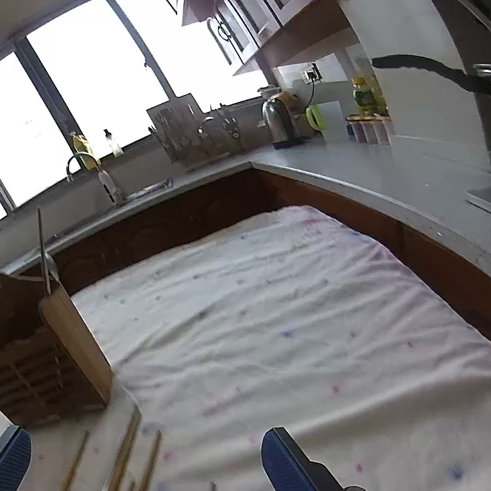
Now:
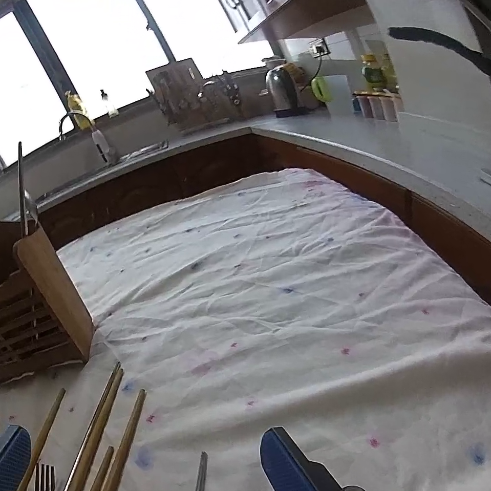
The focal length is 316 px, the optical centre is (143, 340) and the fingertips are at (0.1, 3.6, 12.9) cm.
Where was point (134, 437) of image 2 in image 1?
[153, 473]
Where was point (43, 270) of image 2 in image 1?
[66, 326]
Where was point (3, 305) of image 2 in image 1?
[30, 358]
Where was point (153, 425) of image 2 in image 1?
[169, 462]
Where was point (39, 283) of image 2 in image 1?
[63, 338]
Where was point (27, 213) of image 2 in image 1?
[48, 272]
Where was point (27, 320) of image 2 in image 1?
[52, 371]
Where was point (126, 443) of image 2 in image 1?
[146, 478]
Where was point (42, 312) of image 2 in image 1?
[66, 364]
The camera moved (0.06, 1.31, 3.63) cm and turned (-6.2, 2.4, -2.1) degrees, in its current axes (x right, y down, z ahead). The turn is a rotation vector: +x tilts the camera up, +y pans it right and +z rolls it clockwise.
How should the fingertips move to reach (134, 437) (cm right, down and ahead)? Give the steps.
Match in image 1: (153, 473)
Lens distortion: small
With the camera's turn undone = (153, 473) rotated by (6.2, -2.4, 2.1) degrees = (136, 434)
Parallax in y = 434 - 437 = -3 px, too small to triangulate
Depth: about 22.7 cm
Right of the camera: about -0.7 cm
Down from the camera: about 7.2 cm
From the fingertips = (right, down, depth) - fingertips = (-0.7, 7.2, 22.7) - (0.1, 3.6, 12.9) = (-0.8, 3.6, 9.8) cm
Between the fingers? no
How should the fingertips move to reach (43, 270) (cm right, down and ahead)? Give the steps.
Match in image 1: (66, 326)
Lens distortion: too large to triangulate
Depth: about 28.6 cm
Right of the camera: about -9.5 cm
Down from the camera: about -6.8 cm
From the fingertips = (right, down, depth) - fingertips = (-9.5, -6.8, 28.6) - (0.1, 3.6, 12.9) = (-9.6, -10.4, 15.7) cm
Between the fingers? no
